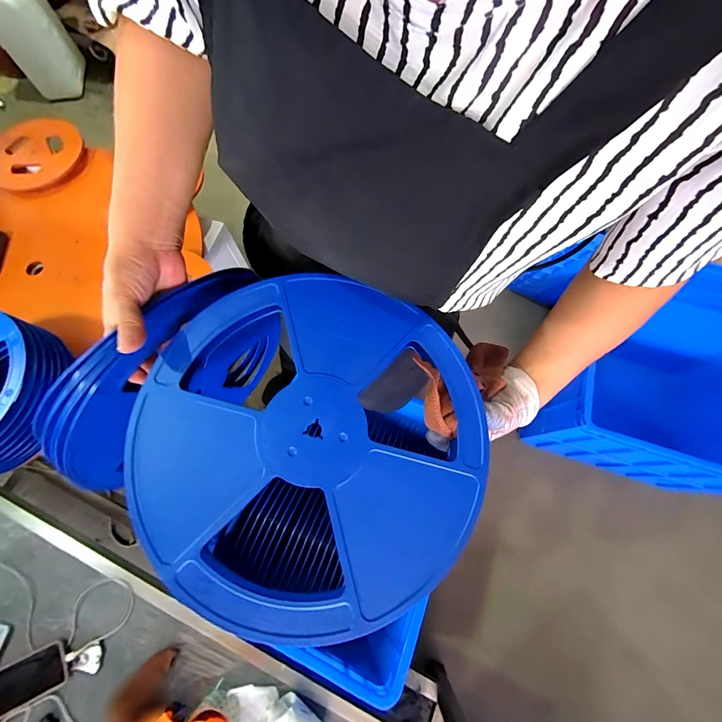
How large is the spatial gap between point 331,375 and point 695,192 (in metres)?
0.28

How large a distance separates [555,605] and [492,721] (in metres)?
0.40

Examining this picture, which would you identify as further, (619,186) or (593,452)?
(593,452)

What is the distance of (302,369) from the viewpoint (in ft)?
1.04

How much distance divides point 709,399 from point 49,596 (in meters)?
1.86

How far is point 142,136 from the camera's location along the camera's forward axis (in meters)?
0.28

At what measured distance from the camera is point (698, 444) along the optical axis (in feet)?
3.30

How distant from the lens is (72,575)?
0.68m

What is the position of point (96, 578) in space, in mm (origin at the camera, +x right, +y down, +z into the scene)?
(-555, 456, 674)

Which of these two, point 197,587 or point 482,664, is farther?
point 482,664

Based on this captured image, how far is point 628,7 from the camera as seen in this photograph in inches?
4.97

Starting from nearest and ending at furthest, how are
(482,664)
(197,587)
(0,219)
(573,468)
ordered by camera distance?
(197,587), (0,219), (482,664), (573,468)

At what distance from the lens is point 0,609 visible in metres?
0.65

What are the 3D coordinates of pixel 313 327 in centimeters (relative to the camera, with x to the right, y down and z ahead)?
(-4.8, -3.4, 32.7)

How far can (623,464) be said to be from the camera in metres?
1.05

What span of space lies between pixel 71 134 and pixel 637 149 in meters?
1.40

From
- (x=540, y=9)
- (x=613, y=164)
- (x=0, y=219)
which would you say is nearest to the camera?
(x=540, y=9)

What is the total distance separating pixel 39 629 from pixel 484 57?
3.558 feet

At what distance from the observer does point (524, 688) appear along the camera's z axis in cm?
101.4

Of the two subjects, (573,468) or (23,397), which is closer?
(23,397)

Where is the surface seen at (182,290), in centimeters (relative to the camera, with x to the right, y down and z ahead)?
(-18.4, -7.2, 33.1)

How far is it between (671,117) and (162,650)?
979 mm

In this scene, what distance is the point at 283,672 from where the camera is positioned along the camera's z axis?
25.06 inches
